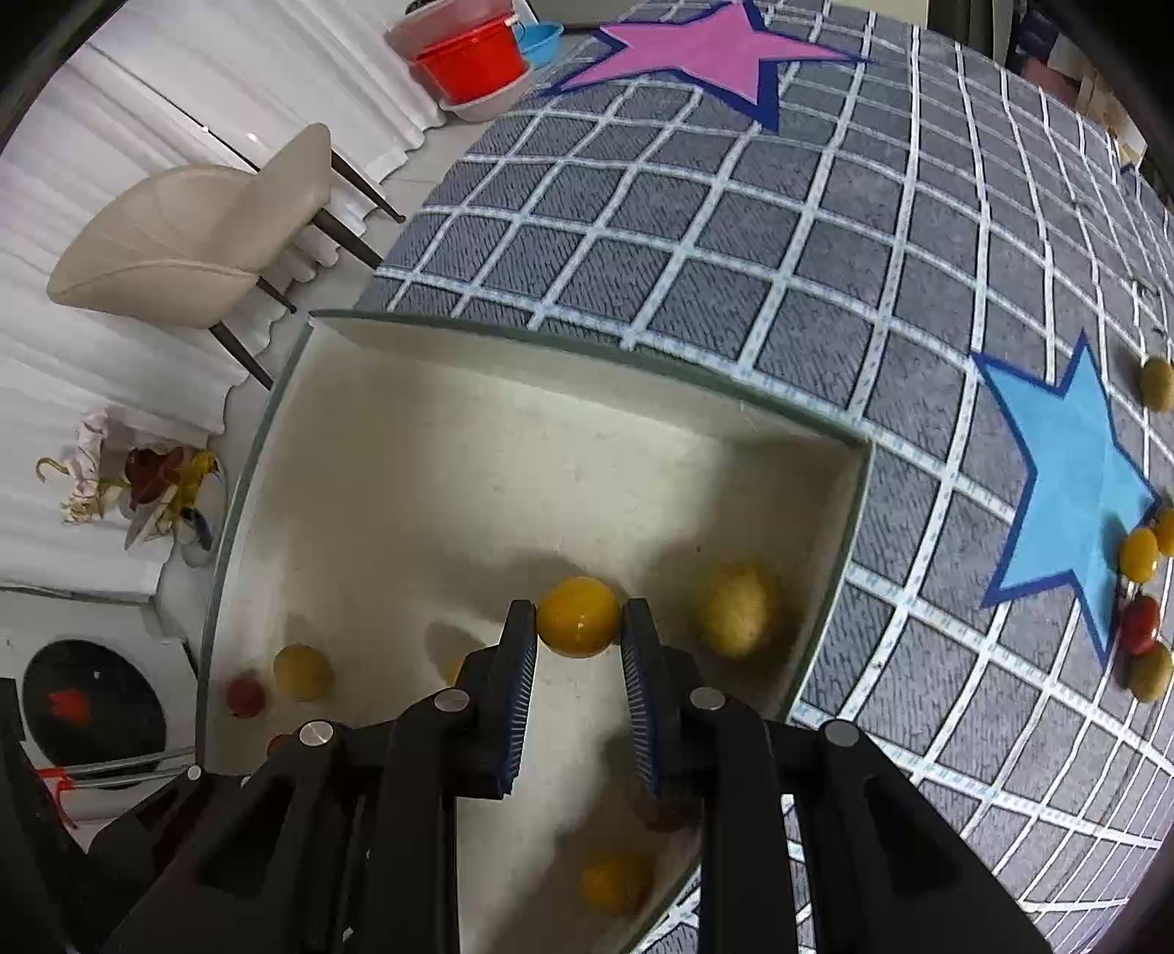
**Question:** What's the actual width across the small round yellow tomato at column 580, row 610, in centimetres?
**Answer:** 2.2 centimetres.

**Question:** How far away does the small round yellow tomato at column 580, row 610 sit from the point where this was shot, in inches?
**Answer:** 4.3 inches.

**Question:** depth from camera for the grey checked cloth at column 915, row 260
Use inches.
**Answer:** 4.6 inches.

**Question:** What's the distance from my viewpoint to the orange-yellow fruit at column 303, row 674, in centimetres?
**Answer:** 14.3 centimetres.

